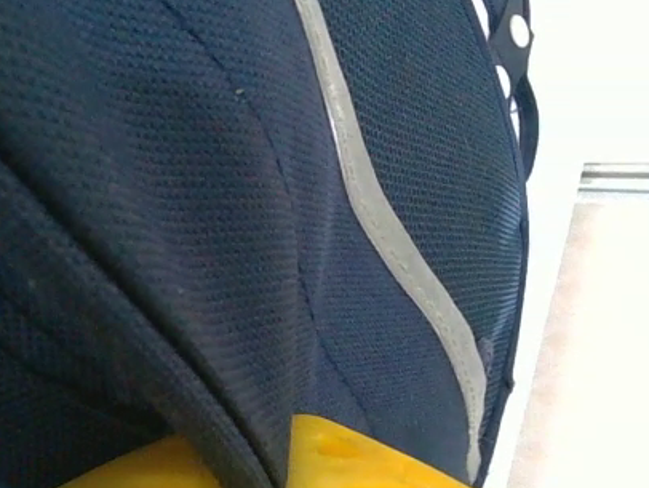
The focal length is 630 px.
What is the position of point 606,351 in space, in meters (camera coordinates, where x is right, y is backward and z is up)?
(0.320, -0.744, -0.123)

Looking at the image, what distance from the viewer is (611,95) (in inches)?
27.33

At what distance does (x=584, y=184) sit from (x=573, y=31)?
9.94 inches

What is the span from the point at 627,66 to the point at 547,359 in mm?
336

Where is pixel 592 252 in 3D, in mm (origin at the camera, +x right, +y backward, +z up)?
(327, -804, -10)

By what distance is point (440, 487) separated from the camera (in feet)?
0.234

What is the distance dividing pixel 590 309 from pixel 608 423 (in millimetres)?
134

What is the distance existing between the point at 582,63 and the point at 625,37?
0.053m

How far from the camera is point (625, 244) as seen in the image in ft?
2.586

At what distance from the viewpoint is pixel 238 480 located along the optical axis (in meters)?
0.068

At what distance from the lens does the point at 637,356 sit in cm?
72.6

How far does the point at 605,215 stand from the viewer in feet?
2.681

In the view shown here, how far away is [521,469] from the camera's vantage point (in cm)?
72.7

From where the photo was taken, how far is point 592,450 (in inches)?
27.73

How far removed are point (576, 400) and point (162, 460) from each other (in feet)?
2.435

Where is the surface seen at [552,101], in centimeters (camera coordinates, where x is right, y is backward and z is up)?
(23.1, -66.7, 14.5)

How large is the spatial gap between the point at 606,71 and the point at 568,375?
13.31 inches

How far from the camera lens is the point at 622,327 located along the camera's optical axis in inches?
29.41
